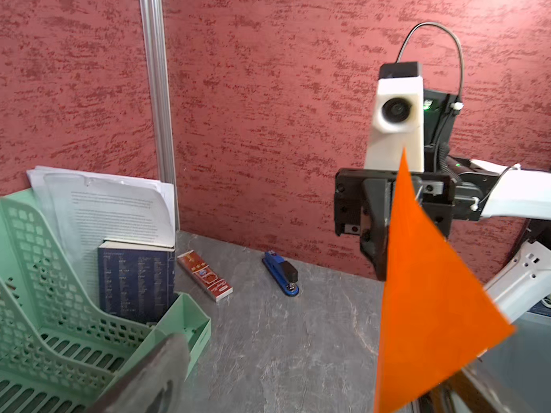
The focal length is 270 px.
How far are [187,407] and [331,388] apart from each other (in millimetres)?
255

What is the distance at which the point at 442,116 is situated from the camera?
0.837 feet

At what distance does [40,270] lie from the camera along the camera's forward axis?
1.746 ft

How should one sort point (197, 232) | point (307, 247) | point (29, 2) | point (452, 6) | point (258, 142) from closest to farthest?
point (29, 2)
point (452, 6)
point (258, 142)
point (307, 247)
point (197, 232)

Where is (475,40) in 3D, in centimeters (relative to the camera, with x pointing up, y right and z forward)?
(33.3, 42.9, 51.0)

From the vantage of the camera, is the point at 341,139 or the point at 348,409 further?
the point at 341,139

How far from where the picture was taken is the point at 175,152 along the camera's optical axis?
0.845 m

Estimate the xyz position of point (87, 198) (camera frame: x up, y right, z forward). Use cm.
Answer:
(1.5, -33.9, 53.3)

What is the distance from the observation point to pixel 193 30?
68.1 cm

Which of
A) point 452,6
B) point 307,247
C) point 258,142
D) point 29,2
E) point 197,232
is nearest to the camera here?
point 29,2

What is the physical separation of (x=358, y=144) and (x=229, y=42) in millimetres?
402

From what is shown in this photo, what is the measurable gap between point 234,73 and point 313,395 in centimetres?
69.9

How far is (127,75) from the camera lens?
26.40 inches

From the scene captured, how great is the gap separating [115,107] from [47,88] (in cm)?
14.6

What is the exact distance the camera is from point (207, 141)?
0.798 meters

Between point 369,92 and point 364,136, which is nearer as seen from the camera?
point 369,92

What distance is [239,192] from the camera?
0.836 m

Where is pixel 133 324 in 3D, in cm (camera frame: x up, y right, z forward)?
(-19.7, -25.0, 52.6)

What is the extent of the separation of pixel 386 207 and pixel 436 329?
0.132m

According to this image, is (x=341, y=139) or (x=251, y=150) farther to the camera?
(x=251, y=150)

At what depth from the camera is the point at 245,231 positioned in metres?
0.888

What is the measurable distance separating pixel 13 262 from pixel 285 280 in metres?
0.534

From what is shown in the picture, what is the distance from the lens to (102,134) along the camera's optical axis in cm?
64.4
